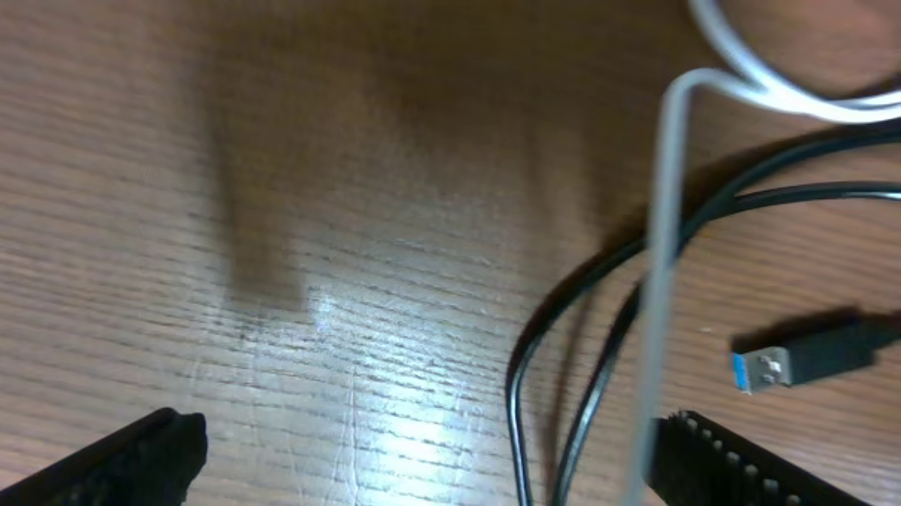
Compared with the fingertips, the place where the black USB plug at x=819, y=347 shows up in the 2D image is higher.
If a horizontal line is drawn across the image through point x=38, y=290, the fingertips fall below it.
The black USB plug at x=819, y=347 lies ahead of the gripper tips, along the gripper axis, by 4 centimetres.
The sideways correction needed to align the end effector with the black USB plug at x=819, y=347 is 11 centimetres right.
